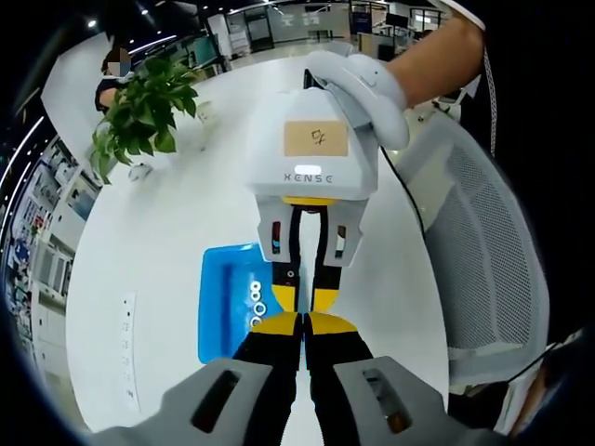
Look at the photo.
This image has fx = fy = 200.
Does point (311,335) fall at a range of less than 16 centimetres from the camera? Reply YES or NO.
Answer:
YES.
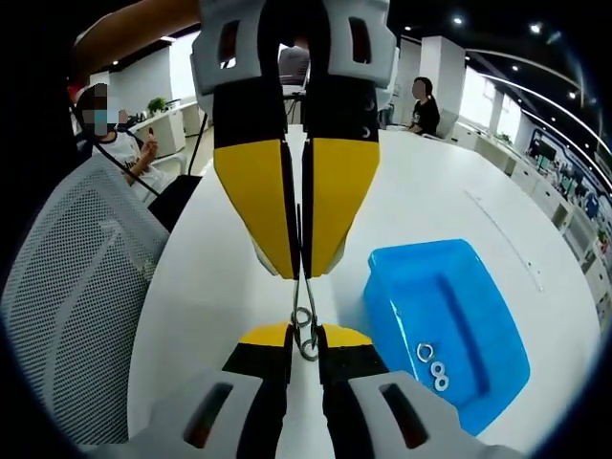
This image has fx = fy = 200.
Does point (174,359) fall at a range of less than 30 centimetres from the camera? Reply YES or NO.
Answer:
YES.
